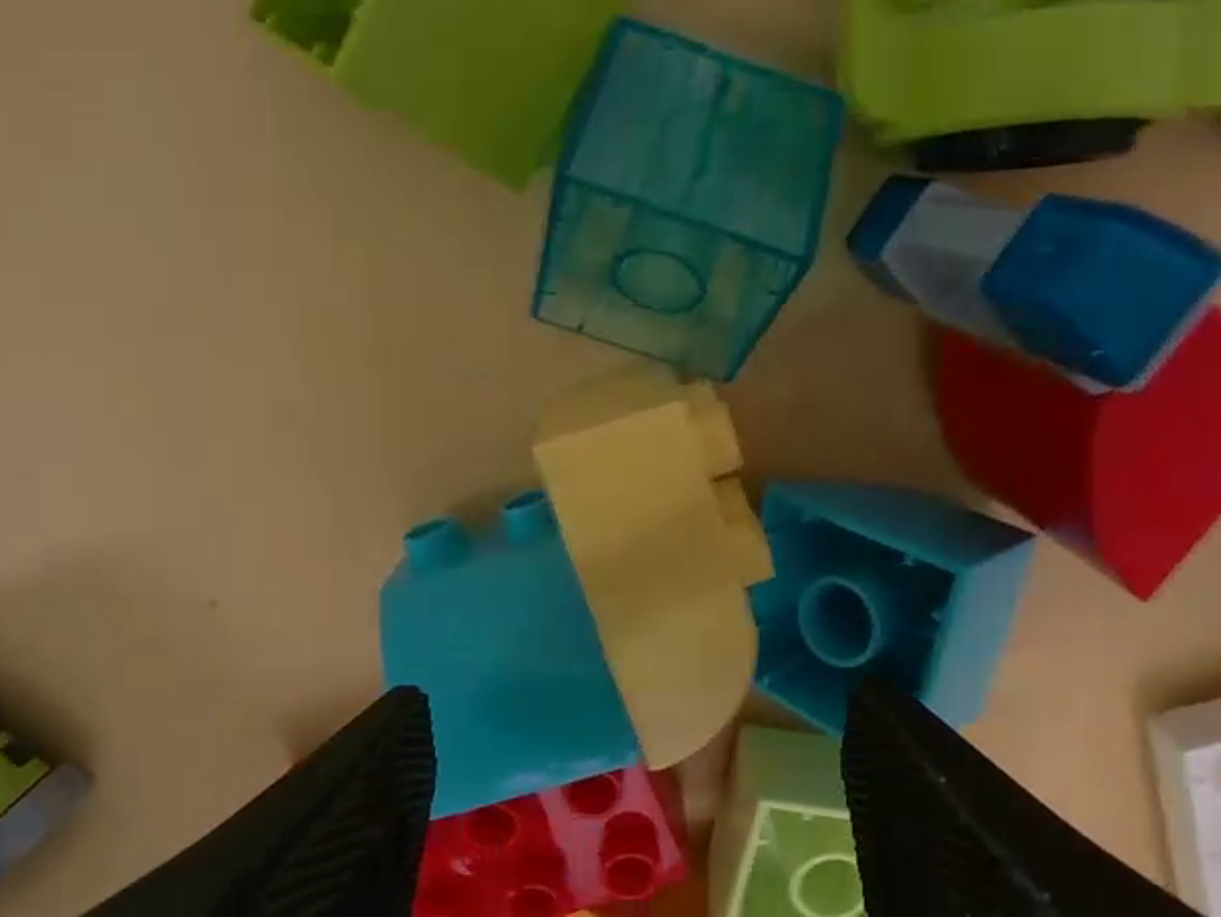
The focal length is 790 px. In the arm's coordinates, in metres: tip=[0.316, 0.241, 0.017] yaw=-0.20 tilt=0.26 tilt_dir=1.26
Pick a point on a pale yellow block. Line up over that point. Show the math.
Pale yellow block: pixel (655, 565)
Where the gripper would land: (639, 686)
Gap right in the image ≈ 0.002 m
Gap up in the image ≈ 0.017 m
Image right, in the arm's axes = (cos(yaw), sin(yaw)) = (cos(-0.20), sin(-0.20)) = (0.980, -0.199)
Image up, in the arm's axes = (-sin(yaw), cos(yaw)) = (0.199, 0.980)
Move = gap right × image right + gap up × image up = 0.002 × (0.980, -0.199) + 0.017 × (0.199, 0.980) = (0.005, 0.016) m
Target = tip + move = (0.316, 0.241) + (0.005, 0.016) = (0.321, 0.257) m
Length of the move = √(0.005² + 0.016²) = 0.017 m
Lined up to begin with (within 0.02 m)? 0.017 < 0.02, so yes
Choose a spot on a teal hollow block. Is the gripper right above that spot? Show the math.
Teal hollow block: pixel (883, 595)
Where the gripper would land: (639, 686)
Gap right in the image ≈ 0.035 m
Gap up in the image ≈ 0.008 m
Image right, in the arm's axes = (cos(yaw), sin(yaw)) = (cos(-0.20), sin(-0.20)) = (0.980, -0.199)
Image up, in the arm's axes = (-sin(yaw), cos(yaw)) = (0.199, 0.980)
Move = gap right × image right + gap up × image up = 0.035 × (0.980, -0.199) + 0.008 × (0.199, 0.980) = (0.036, 0.001) m
Target = tip + move = (0.316, 0.241) + (0.036, 0.001) = (0.352, 0.242) m
Length of the move = √(0.036² + 0.001²) = 0.036 m
Lined up (within 0.02 m)? 0.036 ≥ 0.02, so no
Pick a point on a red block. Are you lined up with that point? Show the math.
Red block: pixel (543, 845)
Where the gripper would land: (639, 686)
Gap right in the image ≈ -0.015 m
Gap up in the image ≈ -0.033 m
Image right, in the arm's axes = (cos(yaw), sin(yaw)) = (cos(-0.20), sin(-0.20)) = (0.980, -0.199)
Image up, in the arm's axes = (-sin(yaw), cos(yaw)) = (0.199, 0.980)
Move = gap right × image right + gap up × image up = -0.015 × (0.980, -0.199) + (-0.033) × (0.199, 0.980) = (-0.021, -0.029) m
Target = tip + move = (0.316, 0.241) + (-0.021, -0.029) = (0.295, 0.212) m
Length of the move = √((-0.021)² + (-0.029)²) = 0.036 m
Lined up (within 0.02 m)? 0.036 ≥ 0.02, so no
